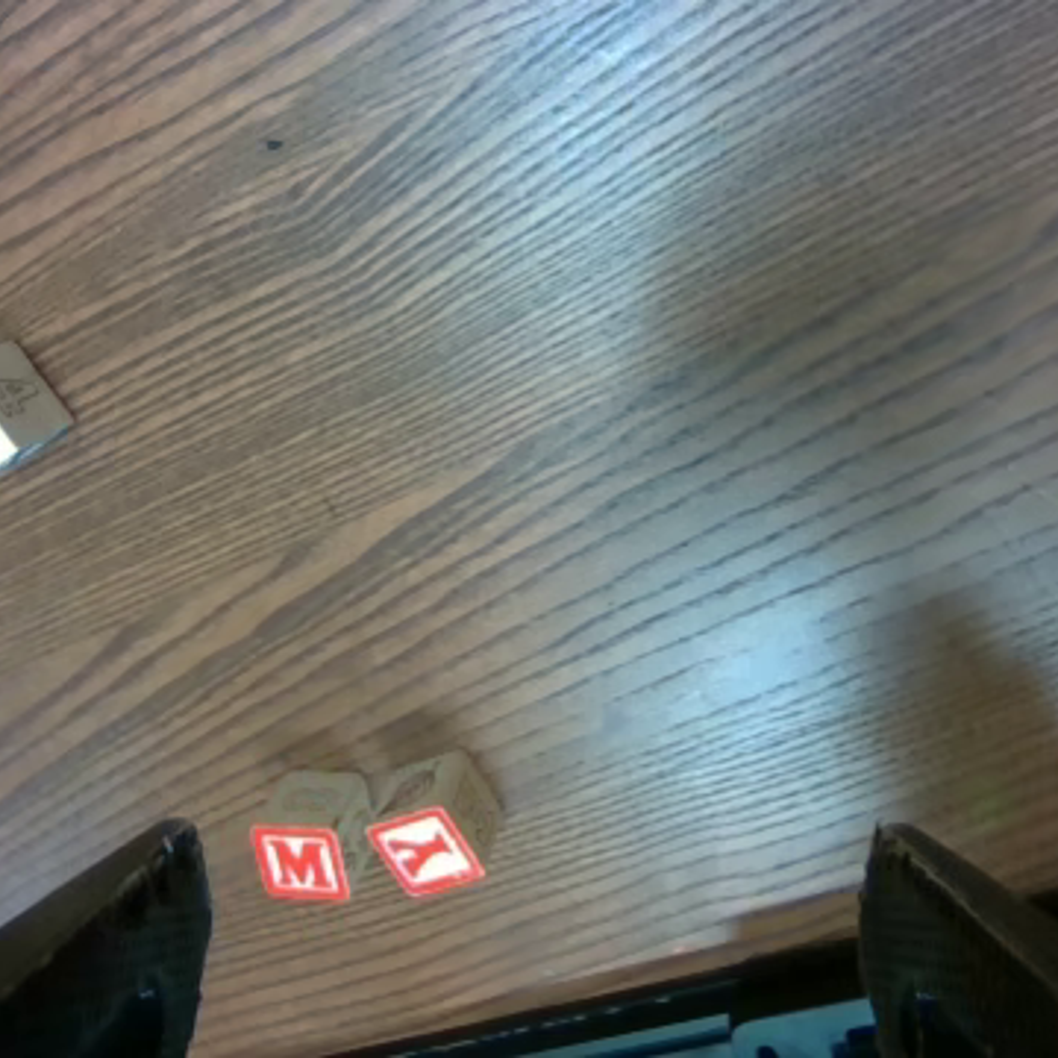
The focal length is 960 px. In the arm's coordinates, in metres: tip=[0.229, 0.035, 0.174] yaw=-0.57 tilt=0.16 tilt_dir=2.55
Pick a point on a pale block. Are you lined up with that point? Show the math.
Pale block: at (436, 818)
Spot straight below the gripper: (641, 378)
Offset right in the picture ≈ -0.055 m
Offset up in the picture ≈ -0.136 m
Picture right, in the arm's axes = (cos(yaw), sin(yaw)) = (cos(-0.57), sin(-0.57)) = (0.842, -0.540)
Picture up, in the arm's axes = (-sin(yaw), cos(yaw)) = (0.540, 0.842)
Move = offset right × picture right + offset up × picture up = -0.055 × (0.842, -0.540) + (-0.136) × (0.540, 0.842) = (-0.120, -0.085) m
New position = tip + move = (0.229, 0.035) + (-0.120, -0.085) = (0.109, -0.050) m
Distance to move = √((-0.120)² + (-0.085)²) = 0.147 m
Lined up (within 0.02 m)? 0.147 ≥ 0.02, so no
